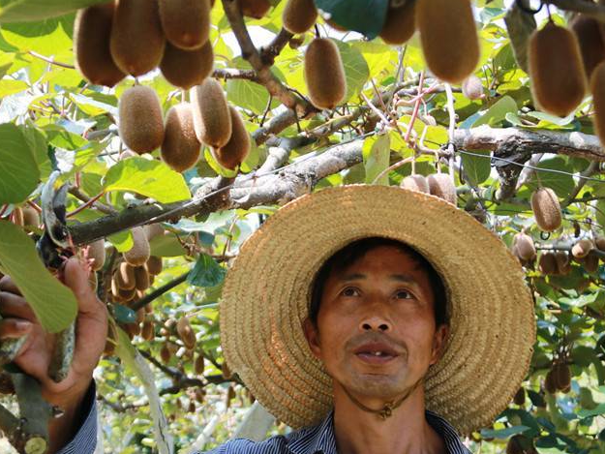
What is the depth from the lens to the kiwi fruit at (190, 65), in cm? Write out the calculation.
Edge pixels: (159, 65), (213, 65)
Actual size across the line of sight ~ 5.1 cm
Apparent size = 213 - 159 = 54 px
Focal length ~ 940 px
Depth = focal length * actual size / apparent size = 940 * 5.1 / 54 = 88.8 cm
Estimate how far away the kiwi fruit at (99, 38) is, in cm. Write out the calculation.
Edge pixels: (95, 4), (108, 87)
Actual size across the line of sight ~ 7.9 cm
Apparent size = sqrt((108 - 95)**2 + (87 - 4)**2) = 84 px
Depth = focal length * actual size / apparent size = 940 * 7.9 / 84 = 88.4 cm
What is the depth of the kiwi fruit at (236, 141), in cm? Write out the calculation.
Edge pixels: (241, 115), (221, 167)
Actual size across the line of sight ~ 8.0 cm
Apparent size = sqrt((241 - 221)**2 + (167 - 115)**2) = 56 px
Depth = focal length * actual size / apparent size = 940 * 8.0 / 56 = 134.3 cm
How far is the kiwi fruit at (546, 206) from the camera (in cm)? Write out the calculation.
Edge pixels: (540, 187), (553, 231)
Actual size across the line of sight ~ 11.6 cm
Apparent size = sqrt((553 - 540)**2 + (231 - 187)**2) = 46 px
Depth = focal length * actual size / apparent size = 940 * 11.6 / 46 = 237.0 cm
